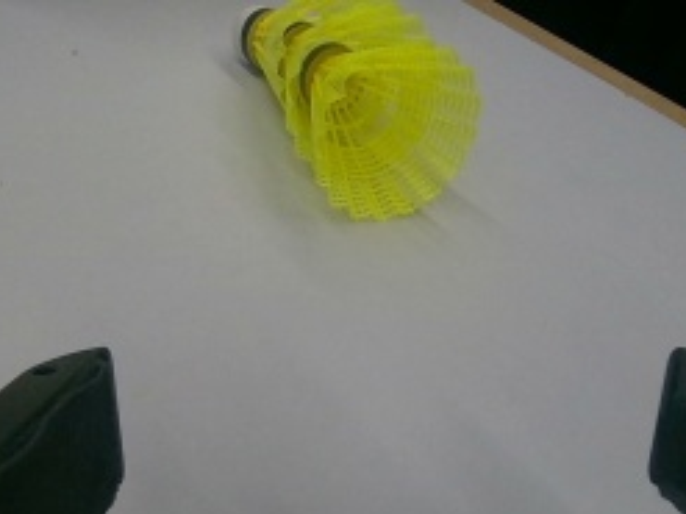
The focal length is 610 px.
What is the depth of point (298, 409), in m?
0.162
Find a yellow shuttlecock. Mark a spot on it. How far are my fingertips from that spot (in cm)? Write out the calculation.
Where the fingertips would meet: pixel (382, 368), depth ≈ 11.2 cm
Yellow shuttlecock: pixel (373, 90), depth ≈ 22.9 cm
Forward = object depth - fingertip depth = 22.9 - 11.2 = 11.7 cm
Right of the fingertips ≈ 0.6 cm
Down from the fingertips ≈ -9.9 cm
Total distance = √(forward² + right² + down²) = √(11.7² + 0.6² + (-9.9)²) = 15.3 cm
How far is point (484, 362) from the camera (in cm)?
18.9
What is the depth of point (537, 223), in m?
0.251
